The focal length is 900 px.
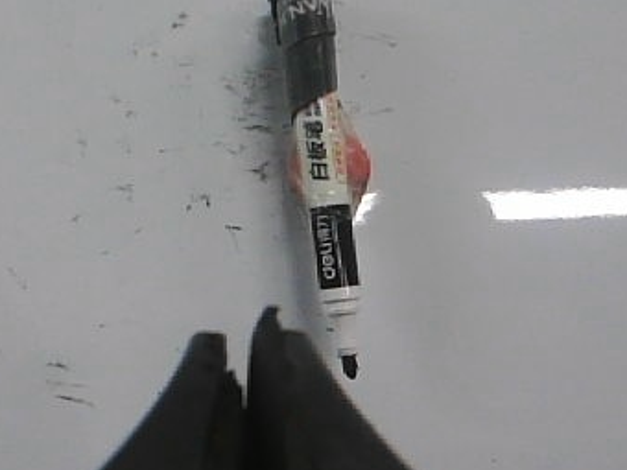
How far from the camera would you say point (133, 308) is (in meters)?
0.33

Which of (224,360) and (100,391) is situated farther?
(100,391)

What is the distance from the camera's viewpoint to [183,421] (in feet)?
0.32

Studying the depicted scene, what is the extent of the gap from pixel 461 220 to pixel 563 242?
37 millimetres

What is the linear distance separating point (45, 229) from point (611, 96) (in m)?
0.21

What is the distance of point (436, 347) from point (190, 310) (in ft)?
0.29

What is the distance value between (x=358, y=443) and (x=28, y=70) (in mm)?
279

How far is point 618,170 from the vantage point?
0.34 meters

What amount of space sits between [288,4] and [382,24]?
44 mm

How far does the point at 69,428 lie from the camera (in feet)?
1.07

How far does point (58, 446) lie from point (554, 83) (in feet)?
0.74

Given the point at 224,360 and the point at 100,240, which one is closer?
the point at 224,360

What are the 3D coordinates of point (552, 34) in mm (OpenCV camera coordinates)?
(88, -74, 339)

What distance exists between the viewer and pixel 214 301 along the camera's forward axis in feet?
1.08

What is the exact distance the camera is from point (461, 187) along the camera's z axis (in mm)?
336

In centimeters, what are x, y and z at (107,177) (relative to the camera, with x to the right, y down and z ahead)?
(-7.7, -2.1, 33.3)

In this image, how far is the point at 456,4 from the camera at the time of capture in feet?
1.11

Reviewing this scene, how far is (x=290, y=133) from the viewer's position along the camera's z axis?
334mm

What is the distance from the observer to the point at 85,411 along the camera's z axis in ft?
1.07

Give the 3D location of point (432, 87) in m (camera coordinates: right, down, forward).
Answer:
(0.044, -0.055, 0.337)

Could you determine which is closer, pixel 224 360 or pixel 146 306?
pixel 224 360
